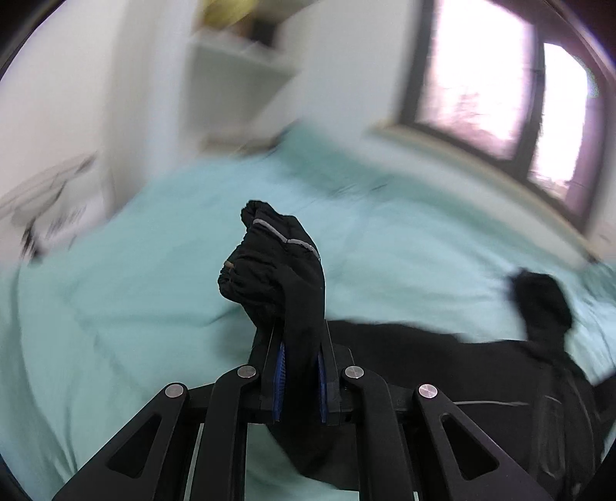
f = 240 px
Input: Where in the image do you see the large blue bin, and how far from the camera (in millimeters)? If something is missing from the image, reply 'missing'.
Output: missing
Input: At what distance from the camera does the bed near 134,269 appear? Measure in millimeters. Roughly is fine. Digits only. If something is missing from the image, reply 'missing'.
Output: 269
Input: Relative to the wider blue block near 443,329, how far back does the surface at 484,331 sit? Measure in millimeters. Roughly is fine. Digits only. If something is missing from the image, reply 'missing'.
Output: missing
